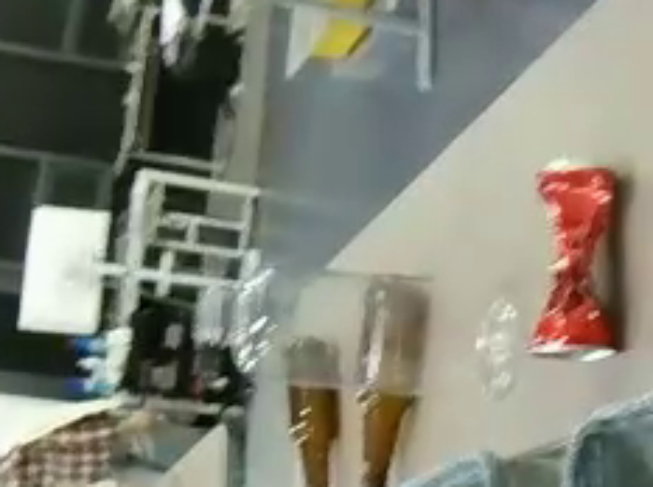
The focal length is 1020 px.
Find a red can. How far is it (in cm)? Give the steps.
Pixel: (570, 258)
Endpoints: (574, 166), (574, 354)
Size in pixels = 354 − 166 = 188 px
Actual size ≈ 11.7 cm
Distance = focal length × actual size / size in pixels = 1020 × 11.7 / 188 = 63.5 cm
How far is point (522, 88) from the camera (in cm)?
79.3
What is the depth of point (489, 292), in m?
0.800
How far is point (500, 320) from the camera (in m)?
0.770
